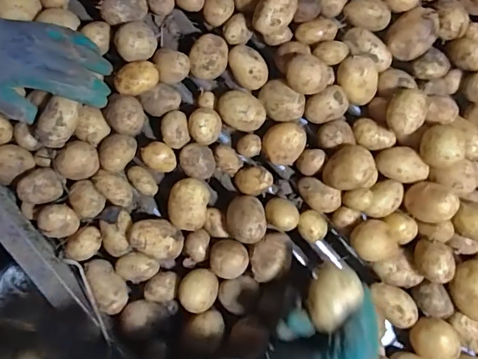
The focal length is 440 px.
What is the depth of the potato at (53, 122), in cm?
50.7
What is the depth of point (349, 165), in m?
0.479
